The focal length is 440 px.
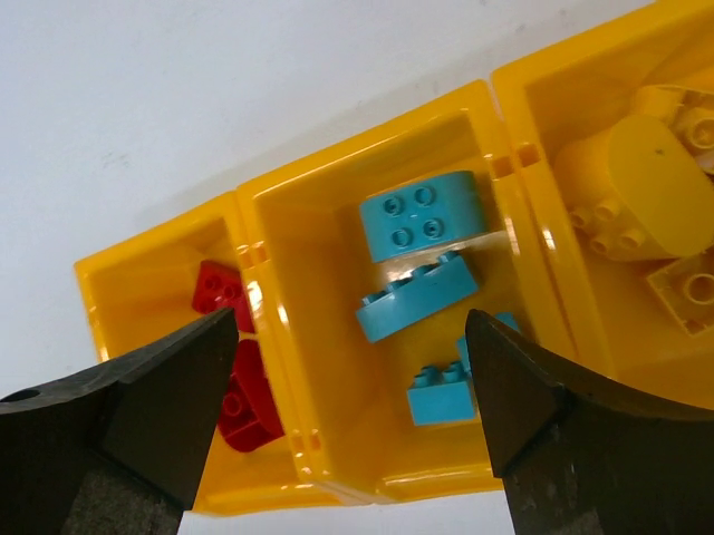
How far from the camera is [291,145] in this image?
0.280 m

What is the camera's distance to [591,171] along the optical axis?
0.171 metres

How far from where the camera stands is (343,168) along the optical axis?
0.619 ft

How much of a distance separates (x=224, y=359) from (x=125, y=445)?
2.18 inches

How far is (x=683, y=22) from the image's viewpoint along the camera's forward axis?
140 mm

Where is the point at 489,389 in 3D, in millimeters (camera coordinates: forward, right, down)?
(122, 34, 35)

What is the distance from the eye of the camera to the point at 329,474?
193mm

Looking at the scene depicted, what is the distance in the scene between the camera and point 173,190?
1.041 feet

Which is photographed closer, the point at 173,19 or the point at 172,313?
the point at 172,313

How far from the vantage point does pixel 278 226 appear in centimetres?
20.7

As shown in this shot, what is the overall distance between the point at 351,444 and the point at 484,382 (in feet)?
0.349

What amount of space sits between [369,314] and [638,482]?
6.94 inches

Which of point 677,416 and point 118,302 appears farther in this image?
point 118,302

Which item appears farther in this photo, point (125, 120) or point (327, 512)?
point (125, 120)

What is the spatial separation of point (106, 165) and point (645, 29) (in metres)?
0.357

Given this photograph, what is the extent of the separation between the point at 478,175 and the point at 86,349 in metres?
0.341

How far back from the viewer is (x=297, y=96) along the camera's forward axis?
27.7 centimetres

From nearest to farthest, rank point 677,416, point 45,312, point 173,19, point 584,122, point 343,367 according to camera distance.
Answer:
point 677,416 < point 584,122 < point 343,367 < point 173,19 < point 45,312

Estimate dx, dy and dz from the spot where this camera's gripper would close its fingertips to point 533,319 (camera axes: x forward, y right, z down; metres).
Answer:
(0.011, 0.067, 0.001)

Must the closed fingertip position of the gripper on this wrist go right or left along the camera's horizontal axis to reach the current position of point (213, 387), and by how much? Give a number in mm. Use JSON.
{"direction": "left", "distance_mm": 39}

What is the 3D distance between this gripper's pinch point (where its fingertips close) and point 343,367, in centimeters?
8.0

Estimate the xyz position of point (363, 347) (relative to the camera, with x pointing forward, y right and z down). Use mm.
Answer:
(244, -2, 46)

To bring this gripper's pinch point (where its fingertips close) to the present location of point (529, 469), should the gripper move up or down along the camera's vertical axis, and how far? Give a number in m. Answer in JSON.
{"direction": "down", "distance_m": 0.025}

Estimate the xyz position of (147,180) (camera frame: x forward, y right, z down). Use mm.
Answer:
(326, -164, -63)

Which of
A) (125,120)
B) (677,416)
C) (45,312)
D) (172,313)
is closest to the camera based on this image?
(677,416)

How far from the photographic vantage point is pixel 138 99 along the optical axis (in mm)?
325

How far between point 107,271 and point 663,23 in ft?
0.902
